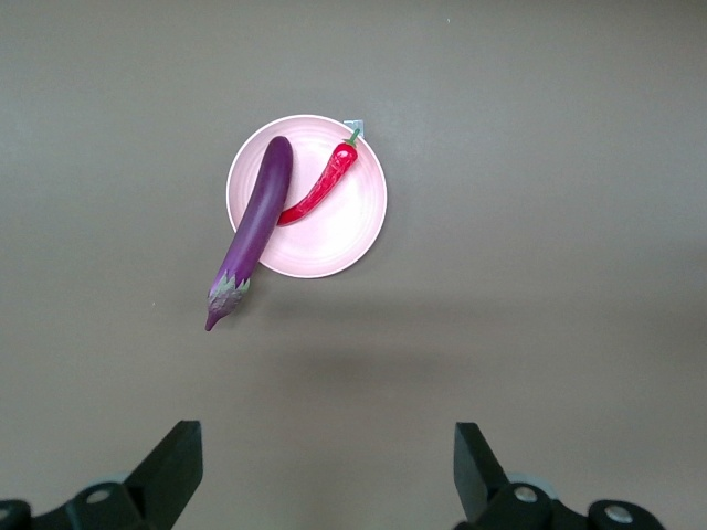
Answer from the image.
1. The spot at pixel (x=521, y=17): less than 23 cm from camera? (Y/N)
N
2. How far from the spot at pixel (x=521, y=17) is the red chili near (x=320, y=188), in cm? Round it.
31
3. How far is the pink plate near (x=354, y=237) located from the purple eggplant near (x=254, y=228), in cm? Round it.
12
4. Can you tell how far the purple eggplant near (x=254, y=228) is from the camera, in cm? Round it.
49
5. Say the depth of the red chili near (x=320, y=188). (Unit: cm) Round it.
52
